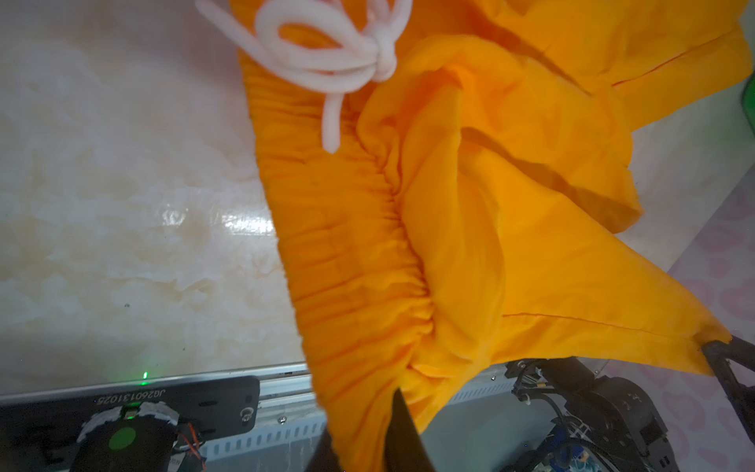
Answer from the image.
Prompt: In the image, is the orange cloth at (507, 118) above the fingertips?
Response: Yes.

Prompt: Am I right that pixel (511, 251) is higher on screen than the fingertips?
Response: Yes.

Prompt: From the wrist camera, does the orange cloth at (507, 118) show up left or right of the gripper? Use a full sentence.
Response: From the hand's current position, the orange cloth at (507, 118) is to the right.

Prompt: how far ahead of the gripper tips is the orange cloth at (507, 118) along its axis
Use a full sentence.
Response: The orange cloth at (507, 118) lies ahead of the gripper tips, along the gripper axis, by 14 cm.

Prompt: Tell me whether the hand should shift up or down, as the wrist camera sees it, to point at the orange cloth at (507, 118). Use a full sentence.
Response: Going by the hand-eye camera, the hand must shift toward the orange cloth at (507, 118) up.

